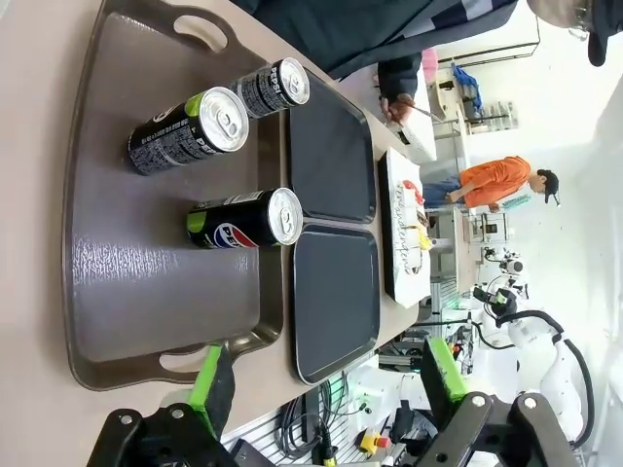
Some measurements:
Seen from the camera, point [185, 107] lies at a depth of 0.24 m.
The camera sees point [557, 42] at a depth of 3.09 m.
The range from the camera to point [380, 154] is 0.90 m.
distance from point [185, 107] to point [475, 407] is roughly 0.26 m
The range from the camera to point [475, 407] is 0.08 m.
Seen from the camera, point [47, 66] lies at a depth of 0.21 m.
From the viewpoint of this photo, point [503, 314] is 1.00 m away.
